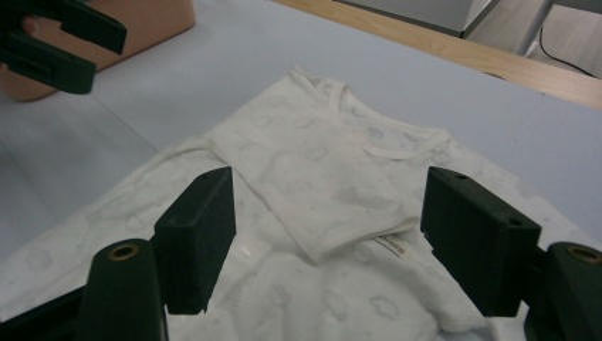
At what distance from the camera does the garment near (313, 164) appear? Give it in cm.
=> 24.7
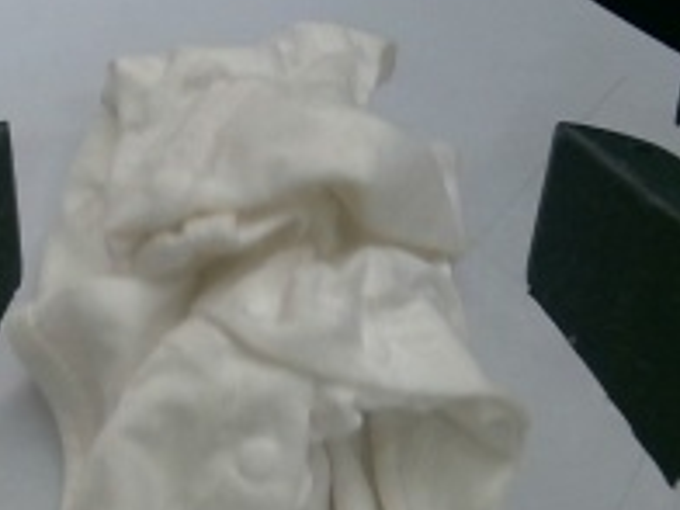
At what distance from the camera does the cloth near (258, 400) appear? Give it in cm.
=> 16.8
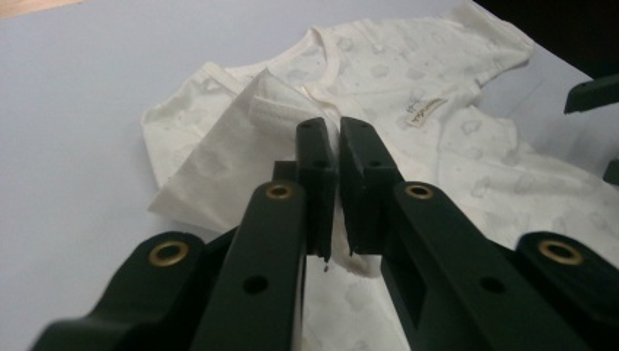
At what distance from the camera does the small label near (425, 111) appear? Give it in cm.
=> 25.3
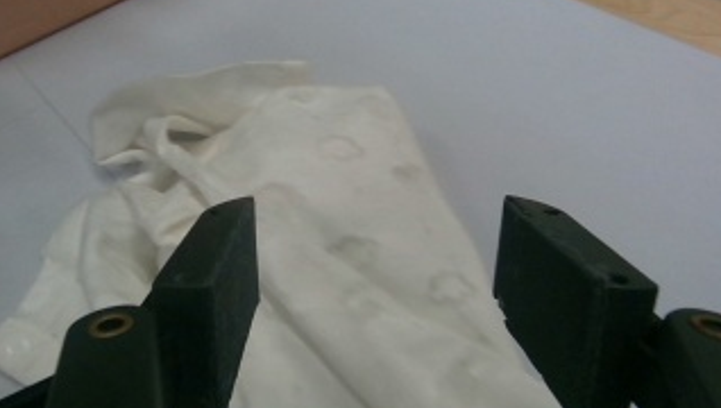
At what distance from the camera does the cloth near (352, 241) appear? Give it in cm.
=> 21.0
